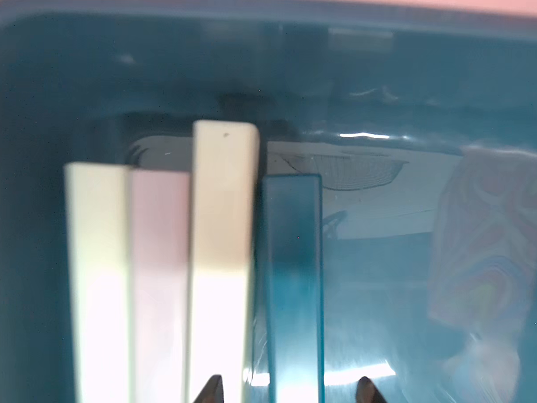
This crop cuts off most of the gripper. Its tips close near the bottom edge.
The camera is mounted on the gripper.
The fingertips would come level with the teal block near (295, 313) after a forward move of 4.6 centimetres.
